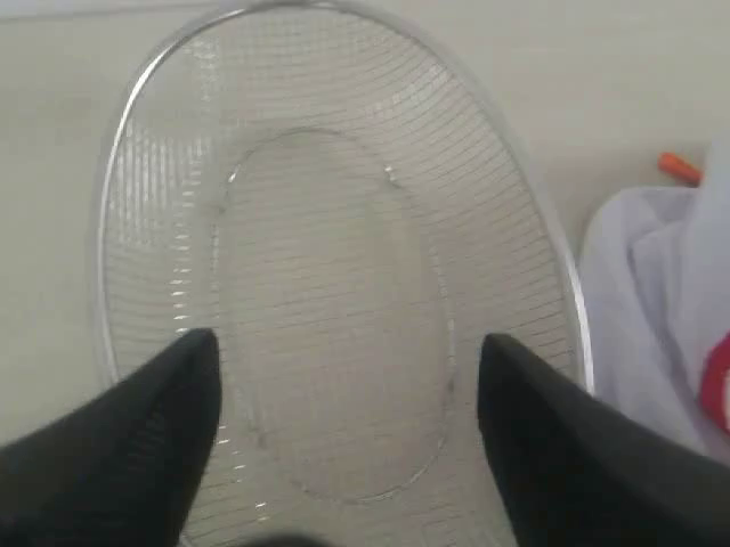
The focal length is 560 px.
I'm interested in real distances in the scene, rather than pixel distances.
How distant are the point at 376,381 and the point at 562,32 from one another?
0.908 ft

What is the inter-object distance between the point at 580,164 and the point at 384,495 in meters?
0.230

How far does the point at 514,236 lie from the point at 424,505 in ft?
0.518

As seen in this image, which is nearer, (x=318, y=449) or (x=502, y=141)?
(x=318, y=449)

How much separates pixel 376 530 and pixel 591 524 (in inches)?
9.06

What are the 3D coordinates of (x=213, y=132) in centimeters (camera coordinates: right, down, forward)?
(-9.0, -7.0, 34.1)

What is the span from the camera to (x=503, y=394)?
0.351 feet

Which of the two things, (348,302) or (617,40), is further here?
(617,40)

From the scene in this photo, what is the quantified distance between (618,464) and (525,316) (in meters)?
0.262

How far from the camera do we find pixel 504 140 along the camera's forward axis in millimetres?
360

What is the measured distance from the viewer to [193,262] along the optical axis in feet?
1.029

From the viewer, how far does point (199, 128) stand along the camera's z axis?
342mm

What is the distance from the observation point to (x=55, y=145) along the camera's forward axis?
1.111 ft

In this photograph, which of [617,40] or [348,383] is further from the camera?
[617,40]

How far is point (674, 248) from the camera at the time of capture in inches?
13.23

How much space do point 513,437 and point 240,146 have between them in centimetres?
27.5

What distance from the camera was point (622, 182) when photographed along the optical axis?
356 millimetres

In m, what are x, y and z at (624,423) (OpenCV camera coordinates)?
(0.035, 0.024, 0.076)

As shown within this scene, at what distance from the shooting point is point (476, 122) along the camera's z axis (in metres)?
0.364

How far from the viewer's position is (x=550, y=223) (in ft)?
1.102

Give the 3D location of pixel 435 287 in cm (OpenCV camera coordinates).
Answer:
(4.1, 2.3, 32.0)
